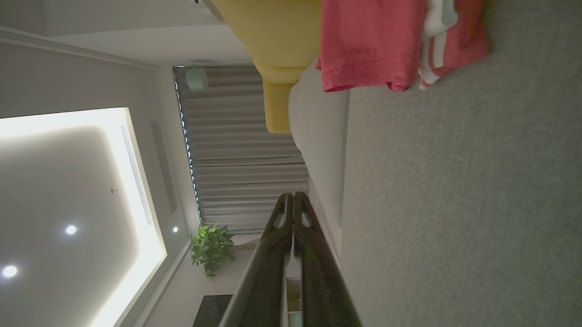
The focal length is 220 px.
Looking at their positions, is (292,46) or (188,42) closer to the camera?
(292,46)

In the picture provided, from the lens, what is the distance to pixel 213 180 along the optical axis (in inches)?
151.33

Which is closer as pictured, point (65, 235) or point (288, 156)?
point (65, 235)

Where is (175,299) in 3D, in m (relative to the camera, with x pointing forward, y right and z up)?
(2.940, -1.546, -1.565)

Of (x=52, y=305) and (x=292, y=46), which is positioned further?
(x=52, y=305)

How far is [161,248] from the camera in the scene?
3328mm

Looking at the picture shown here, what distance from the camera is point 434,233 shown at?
6.21 inches

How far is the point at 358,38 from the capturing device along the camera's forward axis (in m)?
0.183

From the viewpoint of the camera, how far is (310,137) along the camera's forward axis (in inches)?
34.25

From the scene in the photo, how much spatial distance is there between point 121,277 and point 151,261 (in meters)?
0.571

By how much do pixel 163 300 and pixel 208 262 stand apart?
715mm

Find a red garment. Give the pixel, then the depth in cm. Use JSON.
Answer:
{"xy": [373, 43], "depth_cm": 17.6}

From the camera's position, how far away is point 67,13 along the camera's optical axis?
1421 millimetres

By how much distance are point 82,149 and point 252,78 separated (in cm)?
224.3

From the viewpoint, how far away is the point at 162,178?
342.4cm

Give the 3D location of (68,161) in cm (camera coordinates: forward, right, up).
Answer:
(204.2, -210.6, 19.6)

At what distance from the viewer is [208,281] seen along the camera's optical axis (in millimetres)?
3207

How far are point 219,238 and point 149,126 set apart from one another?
188.8 cm
